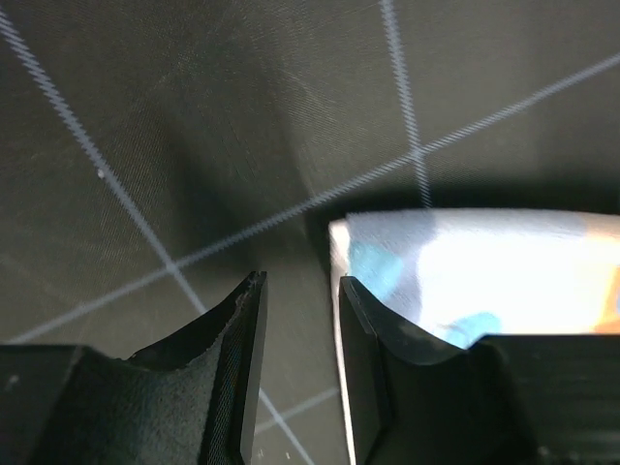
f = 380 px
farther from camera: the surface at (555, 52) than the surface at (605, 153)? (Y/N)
N.
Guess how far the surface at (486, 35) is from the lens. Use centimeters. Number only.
13.6
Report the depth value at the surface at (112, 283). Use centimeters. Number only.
13.9
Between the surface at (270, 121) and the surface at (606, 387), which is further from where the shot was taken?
surface at (270, 121)
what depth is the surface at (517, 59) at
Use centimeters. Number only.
14.4
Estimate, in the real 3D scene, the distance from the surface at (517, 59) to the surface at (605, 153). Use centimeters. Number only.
7.7
